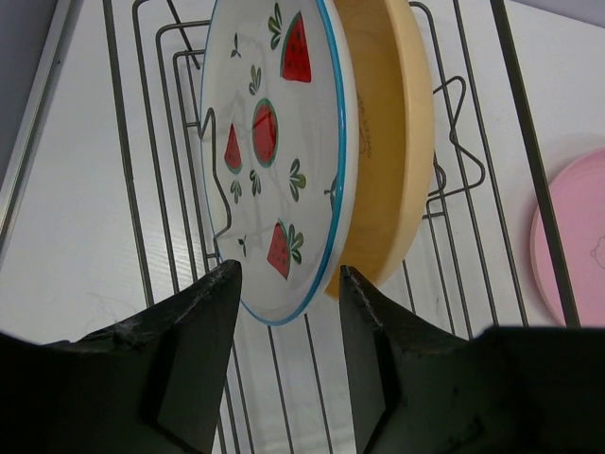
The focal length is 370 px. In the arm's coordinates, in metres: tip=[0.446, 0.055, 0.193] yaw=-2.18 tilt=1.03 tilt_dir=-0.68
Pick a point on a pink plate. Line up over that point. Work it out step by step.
Pink plate: pixel (577, 189)
Where the gripper would land: (278, 275)
Offset right in the image ≈ 0.291 m
Offset up in the image ≈ 0.087 m
Image right, in the arm's axes = (cos(yaw), sin(yaw)) = (cos(-2.18), sin(-2.18)) = (-0.572, -0.820)
Image up, in the arm's axes = (-sin(yaw), cos(yaw)) = (0.820, -0.572)
Move = offset right × image right + offset up × image up = 0.291 × (-0.572, -0.820) + 0.087 × (0.820, -0.572) = (-0.095, -0.288) m
Target = tip + move = (0.446, 0.055) + (-0.095, -0.288) = (0.351, -0.233) m
Length of the move = √((-0.095)² + (-0.288)²) = 0.303 m
Lined up before the move (within 0.02 m)? 0.303 ≥ 0.02, so no
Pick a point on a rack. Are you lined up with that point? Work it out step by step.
Rack: pixel (236, 434)
Where the gripper would land: (278, 275)
Offset right in the image ≈ -0.025 m
Offset up in the image ≈ -0.128 m
Image right, in the arm's axes = (cos(yaw), sin(yaw)) = (cos(-2.18), sin(-2.18)) = (-0.572, -0.820)
Image up, in the arm's axes = (-sin(yaw), cos(yaw)) = (0.820, -0.572)
Move = offset right × image right + offset up × image up = -0.025 × (-0.572, -0.820) + (-0.128) × (0.820, -0.572) = (-0.091, 0.094) m
Target = tip + move = (0.446, 0.055) + (-0.091, 0.094) = (0.355, 0.149) m
Length of the move = √((-0.091)² + 0.094²) = 0.131 m
Lined up (within 0.02 m)? 0.131 ≥ 0.02, so no
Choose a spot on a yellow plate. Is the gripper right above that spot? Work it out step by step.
Yellow plate: pixel (391, 203)
Where the gripper would land: (278, 275)
Offset right in the image ≈ 0.044 m
Offset up in the image ≈ 0.030 m
Image right, in the arm's axes = (cos(yaw), sin(yaw)) = (cos(-2.18), sin(-2.18)) = (-0.572, -0.820)
Image up, in the arm's axes = (-sin(yaw), cos(yaw)) = (0.820, -0.572)
Move = offset right × image right + offset up × image up = 0.044 × (-0.572, -0.820) + 0.030 × (0.820, -0.572) = (-0.001, -0.053) m
Target = tip + move = (0.446, 0.055) + (-0.001, -0.053) = (0.445, 0.002) m
Length of the move = √((-0.001)² + (-0.053)²) = 0.053 m
Lined up (within 0.02 m)? 0.053 ≥ 0.02, so no
